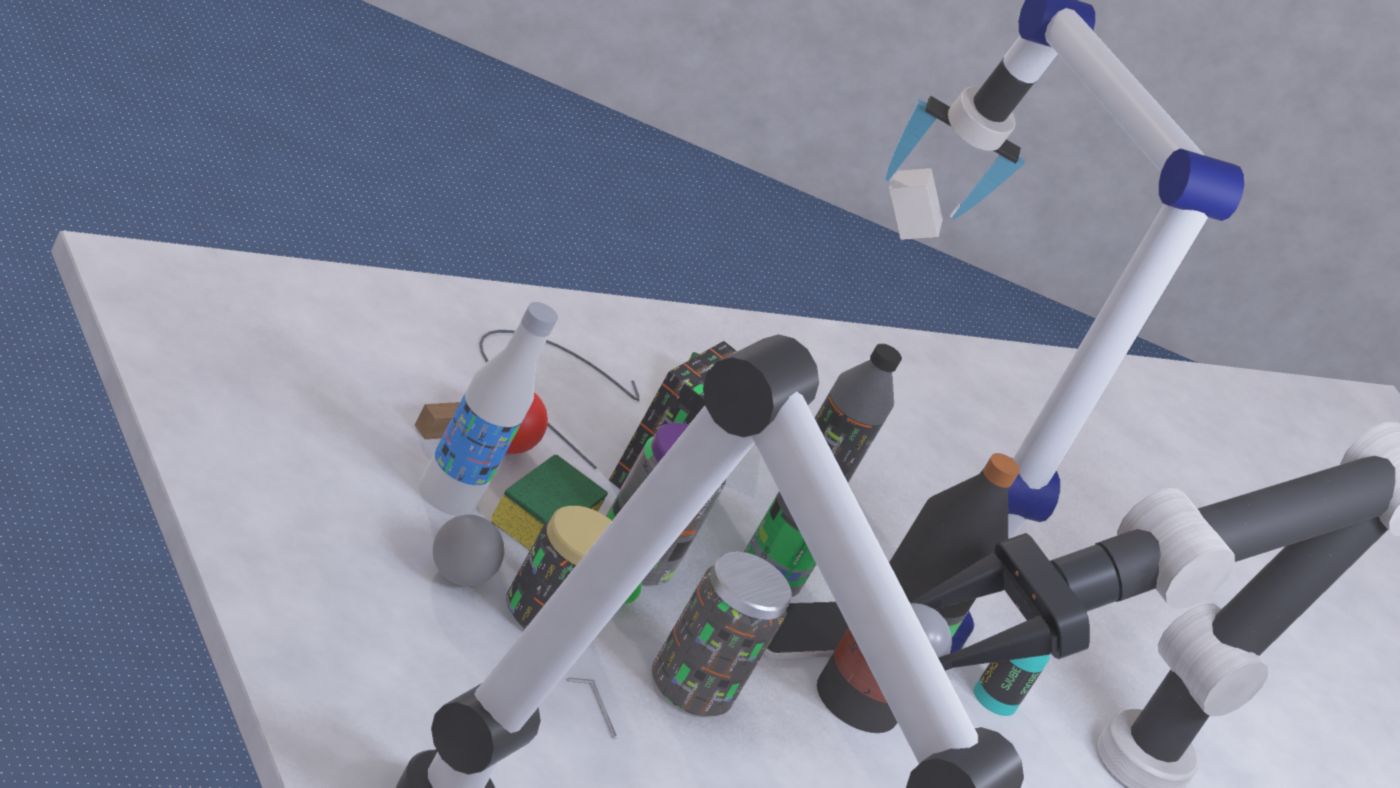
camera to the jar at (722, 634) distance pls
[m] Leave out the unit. 3.48
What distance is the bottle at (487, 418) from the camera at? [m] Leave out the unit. 3.56
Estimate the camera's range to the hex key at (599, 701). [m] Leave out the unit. 3.49
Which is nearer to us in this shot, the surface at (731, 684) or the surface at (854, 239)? surface at (731, 684)
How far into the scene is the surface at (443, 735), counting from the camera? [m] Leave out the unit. 3.21
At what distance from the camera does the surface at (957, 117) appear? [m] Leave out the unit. 3.96
